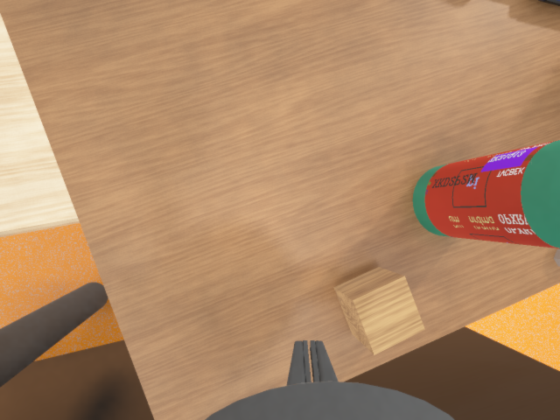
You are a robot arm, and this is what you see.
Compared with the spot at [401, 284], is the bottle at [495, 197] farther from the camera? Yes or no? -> no
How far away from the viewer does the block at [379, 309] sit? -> 20.2 cm
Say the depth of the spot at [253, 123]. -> 22.5 cm
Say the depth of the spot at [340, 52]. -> 23.6 cm
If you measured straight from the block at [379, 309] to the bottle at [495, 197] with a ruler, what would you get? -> 8.7 cm
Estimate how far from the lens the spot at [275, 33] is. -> 22.8 cm
